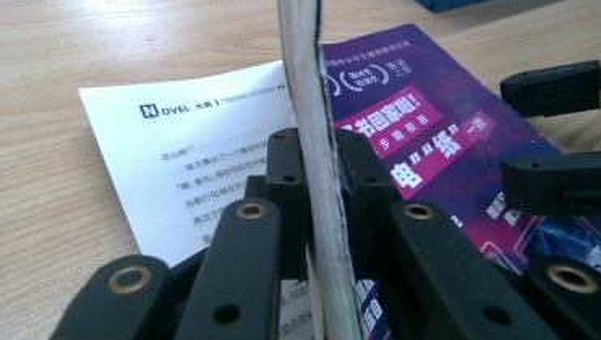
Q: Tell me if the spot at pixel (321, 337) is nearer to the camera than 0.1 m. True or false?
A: true
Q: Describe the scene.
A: A black gripper is closed around the spine or edge of an open publication standing over a wood-grain table. To the left is a white page with black printed text, and to the right is a purple cover with pink banners and white Chinese characters. Something dark blue is partly visible at the top right.
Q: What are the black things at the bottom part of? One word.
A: Gripper
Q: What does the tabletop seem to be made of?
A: Light wood or wood-look laminate
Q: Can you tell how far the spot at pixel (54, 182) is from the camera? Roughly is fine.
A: 0.12 m
